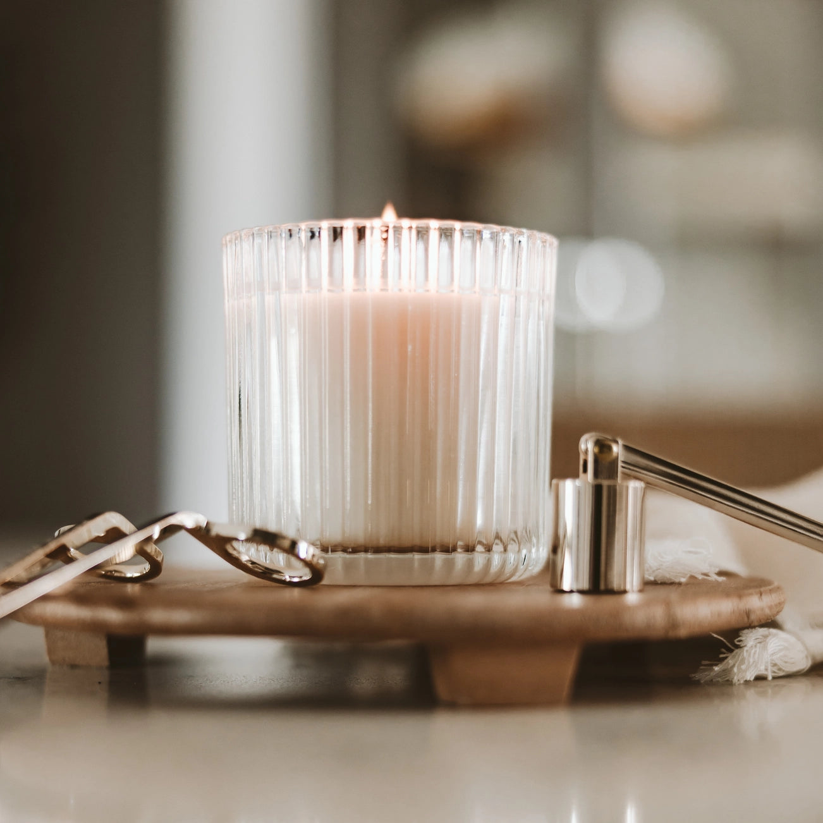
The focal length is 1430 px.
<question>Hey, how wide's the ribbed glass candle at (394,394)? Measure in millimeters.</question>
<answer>91</answer>
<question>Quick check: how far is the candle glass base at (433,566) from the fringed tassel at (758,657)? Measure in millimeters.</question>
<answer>97</answer>
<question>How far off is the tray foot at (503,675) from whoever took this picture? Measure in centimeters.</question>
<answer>35.0</answer>
